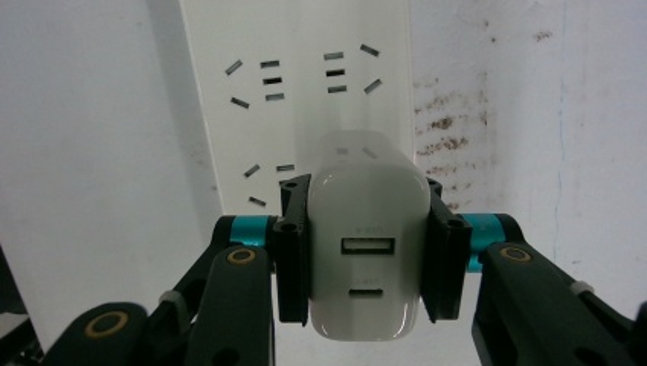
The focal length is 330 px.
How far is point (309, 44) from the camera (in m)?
0.129
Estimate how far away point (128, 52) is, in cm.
15.5
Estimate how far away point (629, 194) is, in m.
0.175
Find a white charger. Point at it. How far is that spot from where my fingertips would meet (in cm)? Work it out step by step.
Where the fingertips would meet: at (349, 201), depth ≈ 11.2 cm
White charger: at (370, 186), depth ≈ 8.2 cm
Forward = object depth - fingertip depth = 8.2 - 11.2 = -3.0 cm
Right of the fingertips ≈ 0.3 cm
Down from the fingertips ≈ -0.5 cm
Straight-line distance = √(forward² + right² + down²) = √((-3.0)² + 0.3² + (-0.5)²) = 3.1 cm
